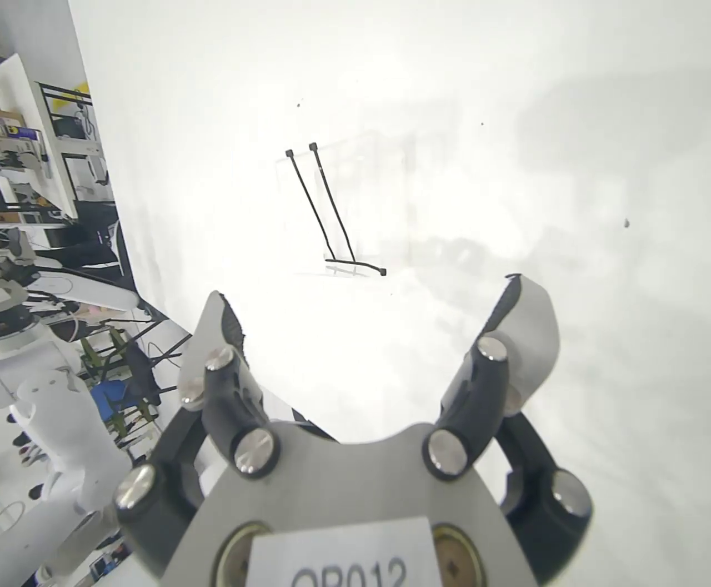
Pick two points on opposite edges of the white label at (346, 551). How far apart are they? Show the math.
True size ≈ 3.1 cm
Opposite edges: (251, 551), (434, 551)
Size in pixels = 434 − 251 = 183 px
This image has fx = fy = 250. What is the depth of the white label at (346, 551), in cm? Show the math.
Distance = focal length × true size / size in pixels = 250 × 3.1 / 183 = 4.2 cm
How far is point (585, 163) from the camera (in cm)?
13.1
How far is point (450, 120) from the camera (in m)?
0.16
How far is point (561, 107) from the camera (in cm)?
13.0
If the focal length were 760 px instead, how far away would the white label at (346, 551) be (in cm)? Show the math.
Distance = focal length × true size / size in pixels = 760 × 3.1 / 183 = 12.9 cm
